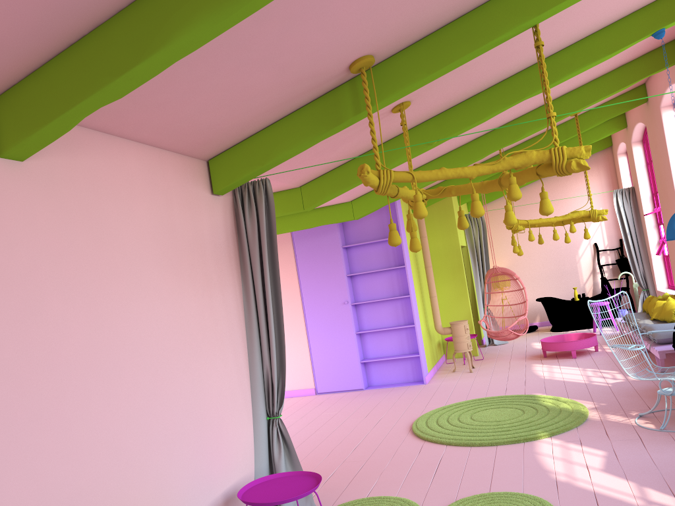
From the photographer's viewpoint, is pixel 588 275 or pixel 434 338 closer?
pixel 434 338

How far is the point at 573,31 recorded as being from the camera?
17.7 ft

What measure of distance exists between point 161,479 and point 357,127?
3.47 m

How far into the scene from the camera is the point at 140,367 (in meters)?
3.57

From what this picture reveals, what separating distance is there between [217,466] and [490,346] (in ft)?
28.4

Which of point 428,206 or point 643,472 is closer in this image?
point 643,472

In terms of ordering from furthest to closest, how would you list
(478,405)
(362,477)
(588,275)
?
(588,275)
(478,405)
(362,477)

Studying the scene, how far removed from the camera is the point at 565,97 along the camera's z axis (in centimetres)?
767

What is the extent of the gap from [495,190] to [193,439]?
9.96ft

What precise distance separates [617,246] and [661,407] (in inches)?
314

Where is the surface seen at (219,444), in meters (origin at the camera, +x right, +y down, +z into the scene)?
(-0.86, 1.35, 4.28)

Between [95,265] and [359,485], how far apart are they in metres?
3.07

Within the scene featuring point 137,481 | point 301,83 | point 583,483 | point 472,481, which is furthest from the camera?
point 472,481

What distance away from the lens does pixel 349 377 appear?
945 centimetres

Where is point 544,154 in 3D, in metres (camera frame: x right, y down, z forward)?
(1.42, -0.73, 4.03)

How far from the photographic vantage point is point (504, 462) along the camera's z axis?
16.9 ft

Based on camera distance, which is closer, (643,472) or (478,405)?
(643,472)

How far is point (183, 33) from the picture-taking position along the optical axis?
2521 mm

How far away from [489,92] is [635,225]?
6.86 metres

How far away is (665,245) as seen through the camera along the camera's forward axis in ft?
35.7

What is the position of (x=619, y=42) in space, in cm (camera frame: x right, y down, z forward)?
(272, -209, 562)

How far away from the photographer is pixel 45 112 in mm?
2741

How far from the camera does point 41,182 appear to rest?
3072 mm
